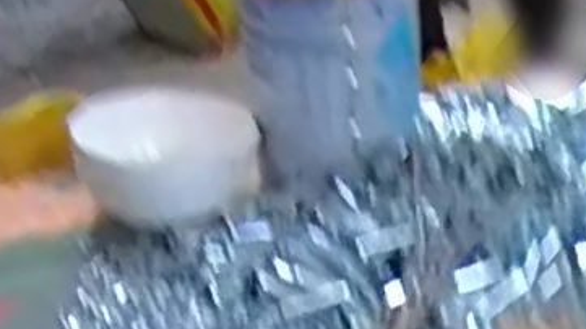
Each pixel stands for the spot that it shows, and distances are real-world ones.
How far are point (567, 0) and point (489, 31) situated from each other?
0.464 metres

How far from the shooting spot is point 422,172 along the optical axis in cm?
73.6

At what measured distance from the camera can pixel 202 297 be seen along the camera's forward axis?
0.668 meters

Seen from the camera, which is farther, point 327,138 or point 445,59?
point 445,59

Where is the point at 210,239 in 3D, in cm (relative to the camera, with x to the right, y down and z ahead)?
(-5.4, 4.9, 72.6)

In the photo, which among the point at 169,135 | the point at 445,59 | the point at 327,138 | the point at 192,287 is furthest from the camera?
the point at 445,59

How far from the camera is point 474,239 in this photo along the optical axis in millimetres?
651

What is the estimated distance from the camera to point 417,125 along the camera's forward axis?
2.620ft

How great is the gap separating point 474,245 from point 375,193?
10.3 centimetres

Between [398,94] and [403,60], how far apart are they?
0.025m

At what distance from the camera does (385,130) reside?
77.8cm

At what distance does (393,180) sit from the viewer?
2.426 ft

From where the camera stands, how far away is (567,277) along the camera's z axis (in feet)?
2.110

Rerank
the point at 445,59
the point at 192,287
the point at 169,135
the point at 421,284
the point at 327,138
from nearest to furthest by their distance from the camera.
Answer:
the point at 421,284, the point at 192,287, the point at 327,138, the point at 169,135, the point at 445,59

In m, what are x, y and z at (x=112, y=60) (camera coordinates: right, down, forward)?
(-0.377, -0.218, 2.339)

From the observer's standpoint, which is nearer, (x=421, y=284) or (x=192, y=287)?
(x=421, y=284)

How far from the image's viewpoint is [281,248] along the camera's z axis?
684mm

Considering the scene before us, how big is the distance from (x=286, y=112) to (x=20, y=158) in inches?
12.29

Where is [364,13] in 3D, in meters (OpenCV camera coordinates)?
(0.049, -0.103, 0.746)

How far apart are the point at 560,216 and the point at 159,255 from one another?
268mm

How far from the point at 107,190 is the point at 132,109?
10.9 cm

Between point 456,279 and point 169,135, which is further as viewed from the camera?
point 169,135

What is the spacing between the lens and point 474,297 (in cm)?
61.4
